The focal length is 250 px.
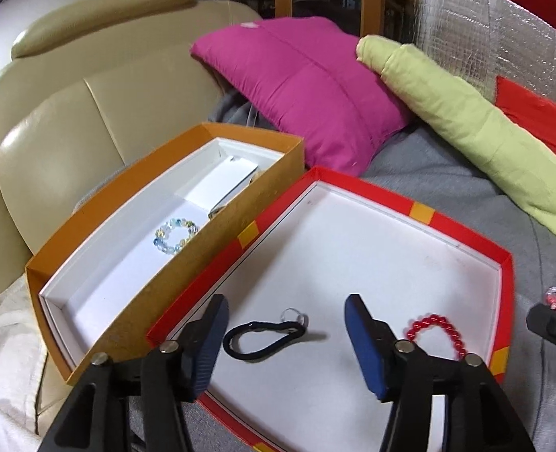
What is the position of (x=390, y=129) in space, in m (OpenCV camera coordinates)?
(0.193, -0.169, 0.371)

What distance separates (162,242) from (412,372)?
26.9 centimetres

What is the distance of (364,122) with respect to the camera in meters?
0.338

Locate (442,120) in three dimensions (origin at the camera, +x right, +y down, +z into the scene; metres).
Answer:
(0.263, -0.174, 0.306)

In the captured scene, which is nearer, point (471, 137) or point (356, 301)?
point (356, 301)

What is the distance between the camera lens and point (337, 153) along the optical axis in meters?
0.317

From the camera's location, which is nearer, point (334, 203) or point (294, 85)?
point (334, 203)

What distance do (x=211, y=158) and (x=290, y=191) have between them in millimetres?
157

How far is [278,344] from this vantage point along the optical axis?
0.174 metres

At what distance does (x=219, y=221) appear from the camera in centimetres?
21.4

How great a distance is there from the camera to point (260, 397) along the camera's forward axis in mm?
151

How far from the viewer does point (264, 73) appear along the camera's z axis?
32.4 centimetres

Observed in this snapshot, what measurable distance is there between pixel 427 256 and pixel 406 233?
0.115 feet

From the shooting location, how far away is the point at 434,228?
23.3cm

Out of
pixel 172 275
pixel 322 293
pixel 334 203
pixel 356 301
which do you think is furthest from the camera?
pixel 334 203

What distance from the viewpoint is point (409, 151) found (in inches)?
14.35

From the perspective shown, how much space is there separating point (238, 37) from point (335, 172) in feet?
0.995

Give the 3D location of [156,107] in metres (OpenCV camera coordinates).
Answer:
(-0.211, -0.205, 0.354)

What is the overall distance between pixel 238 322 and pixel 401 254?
0.551 feet

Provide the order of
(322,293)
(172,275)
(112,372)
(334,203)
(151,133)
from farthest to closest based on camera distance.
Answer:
1. (151,133)
2. (334,203)
3. (322,293)
4. (172,275)
5. (112,372)

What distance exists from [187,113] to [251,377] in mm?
418

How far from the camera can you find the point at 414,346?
0.228 ft

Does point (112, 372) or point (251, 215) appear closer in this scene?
point (112, 372)
